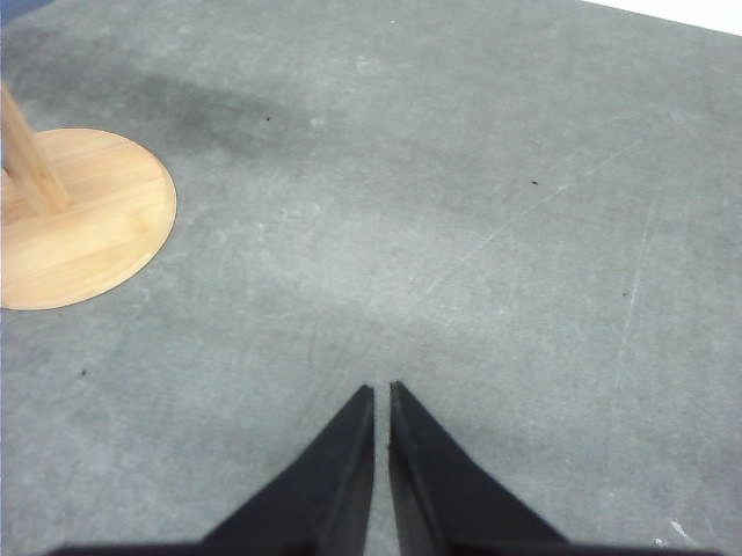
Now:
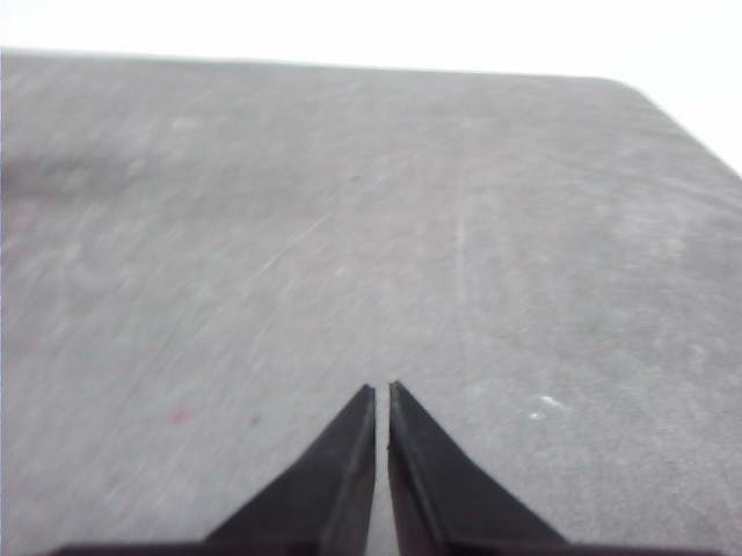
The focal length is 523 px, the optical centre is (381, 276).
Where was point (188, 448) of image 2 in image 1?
hidden
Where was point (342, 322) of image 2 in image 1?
[495, 379]
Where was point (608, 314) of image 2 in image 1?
out of view
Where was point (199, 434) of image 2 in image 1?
hidden
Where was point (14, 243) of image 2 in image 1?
[208, 208]
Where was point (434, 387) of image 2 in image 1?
[571, 481]
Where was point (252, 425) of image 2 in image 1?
hidden
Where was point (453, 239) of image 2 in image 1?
[626, 294]
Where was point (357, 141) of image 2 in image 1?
[545, 125]
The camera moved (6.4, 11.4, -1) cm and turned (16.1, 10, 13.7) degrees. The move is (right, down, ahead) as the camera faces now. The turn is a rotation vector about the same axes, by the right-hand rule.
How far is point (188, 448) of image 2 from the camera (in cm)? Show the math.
In image 1: hidden, so can't triangulate
Depth by eye ≈ 24.9 cm
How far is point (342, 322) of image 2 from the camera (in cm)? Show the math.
In image 1: (495, 379)
Lens distortion: small
Corrected for the turn = (495, 379) rotated by (-16.1, -10, -13.7) degrees = (449, 516)
Parallax in y = 516 - 322 = 194 px
Pixels from centre = 516 - 276 = 240 px
Depth = (focal length · move down - pixels from centre · move ahead) / parallax = (523 · 11.4 - 240 · (-1)) / 194 = (5962.2 - (-240)) / 194 = 6202.2 / 194 = 32.0 cm
